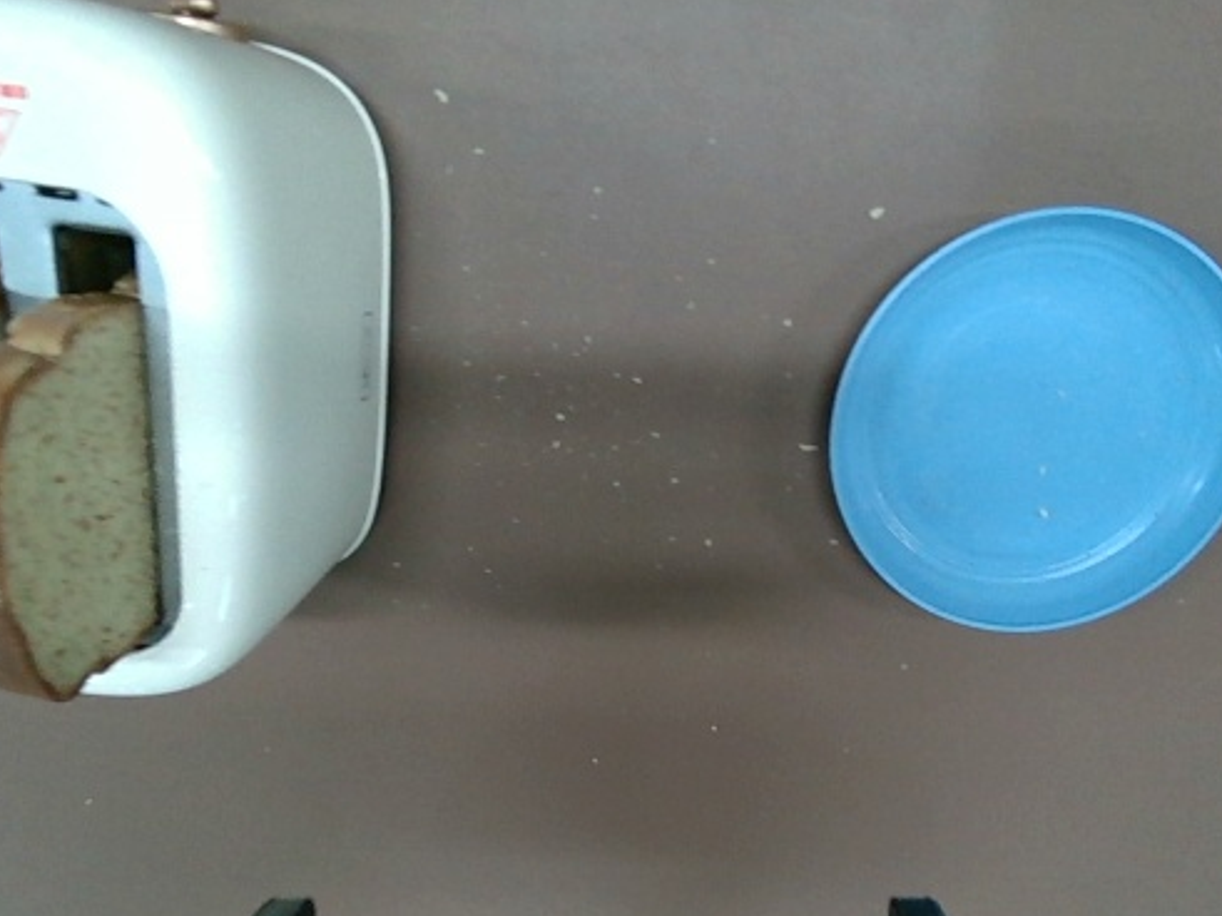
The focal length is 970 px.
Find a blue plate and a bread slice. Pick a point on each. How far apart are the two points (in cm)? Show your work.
Blue plate: pixel (1049, 411), depth ≈ 45.4 cm
Bread slice: pixel (38, 456), depth ≈ 24.9 cm
Offset in the image plane ≈ 34.6 cm
Depth offset = 45.4 − 24.9 = 20.5 cm
Total distance = √(offset in the image plane² + depth offset²) = √(34.6² + 20.5²) = 40.2 cm
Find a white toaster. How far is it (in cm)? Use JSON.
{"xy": [88, 143], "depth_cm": 27.0}
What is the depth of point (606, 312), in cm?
44.3
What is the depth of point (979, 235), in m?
0.42
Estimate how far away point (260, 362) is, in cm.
30.6
